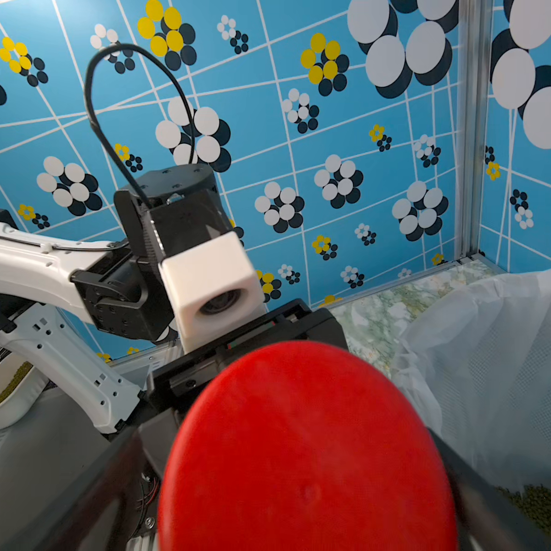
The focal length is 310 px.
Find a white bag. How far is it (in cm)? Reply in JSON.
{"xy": [543, 366], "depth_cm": 31.1}
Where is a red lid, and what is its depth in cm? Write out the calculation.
Pixel: (304, 460)
Edge pixels: (173, 446), (434, 446)
Span in the image = 434 - 173 = 261 px
Actual span: about 5.8 cm
Distance from the camera = focal length * actual span / span in the image = 310 * 5.8 / 261 = 6.9 cm
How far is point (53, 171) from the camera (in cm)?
58.8
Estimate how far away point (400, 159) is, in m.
0.668
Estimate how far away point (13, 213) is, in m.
0.614
